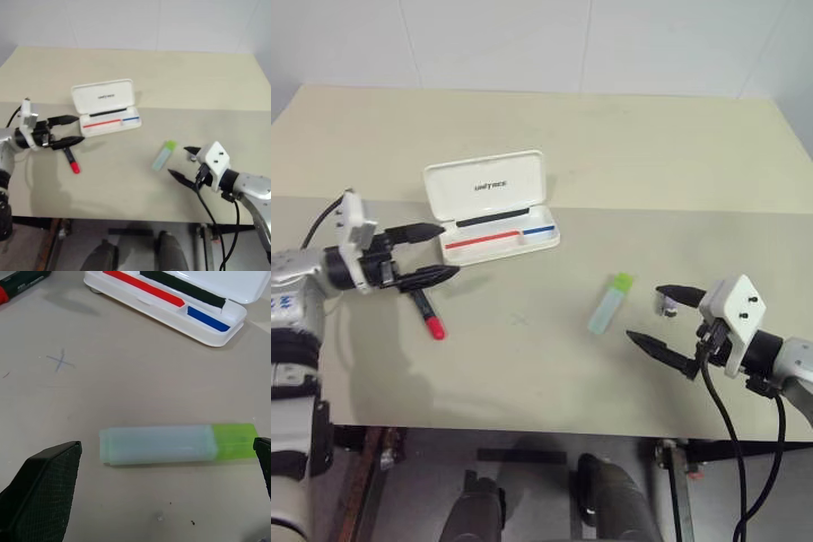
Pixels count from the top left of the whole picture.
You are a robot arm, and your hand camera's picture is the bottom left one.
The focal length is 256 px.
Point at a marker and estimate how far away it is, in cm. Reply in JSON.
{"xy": [174, 444], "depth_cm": 16.6}
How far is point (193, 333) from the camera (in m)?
0.254
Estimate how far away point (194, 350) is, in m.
0.251
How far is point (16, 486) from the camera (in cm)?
6.5
